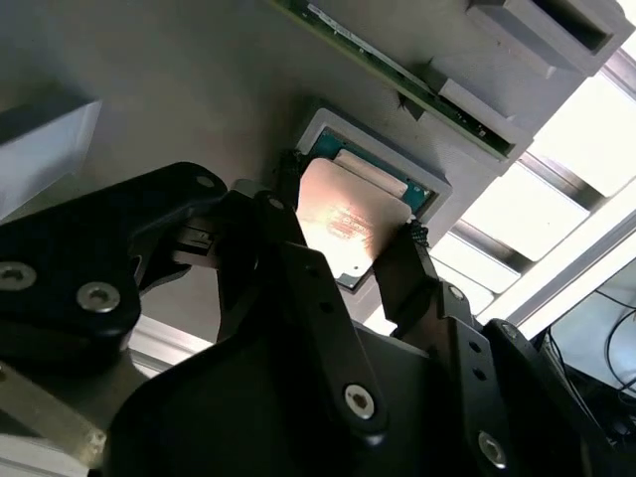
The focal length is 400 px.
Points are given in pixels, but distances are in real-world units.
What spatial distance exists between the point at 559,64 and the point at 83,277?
140 mm

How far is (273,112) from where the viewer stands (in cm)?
14.1

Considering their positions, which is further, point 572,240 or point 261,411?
point 572,240

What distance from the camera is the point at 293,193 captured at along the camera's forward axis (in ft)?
0.406

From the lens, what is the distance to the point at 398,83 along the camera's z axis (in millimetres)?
110

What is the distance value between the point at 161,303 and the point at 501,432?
6.43 inches

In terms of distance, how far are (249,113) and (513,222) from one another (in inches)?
4.75

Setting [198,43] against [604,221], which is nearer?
[198,43]

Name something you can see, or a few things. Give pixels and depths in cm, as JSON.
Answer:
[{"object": "cpu", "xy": [348, 224], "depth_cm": 14.8}]

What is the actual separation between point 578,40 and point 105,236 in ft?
0.426

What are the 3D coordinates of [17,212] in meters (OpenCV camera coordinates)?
(-0.126, -0.010, 0.164)

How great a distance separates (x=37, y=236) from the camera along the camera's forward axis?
68mm

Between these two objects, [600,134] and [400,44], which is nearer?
[400,44]

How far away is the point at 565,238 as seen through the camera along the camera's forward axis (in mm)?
177

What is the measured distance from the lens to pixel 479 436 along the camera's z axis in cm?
6.6

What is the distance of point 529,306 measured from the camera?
198mm

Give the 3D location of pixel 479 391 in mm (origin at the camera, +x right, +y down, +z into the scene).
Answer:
(32, 31, 78)

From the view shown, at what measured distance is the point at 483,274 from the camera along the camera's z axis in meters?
0.188
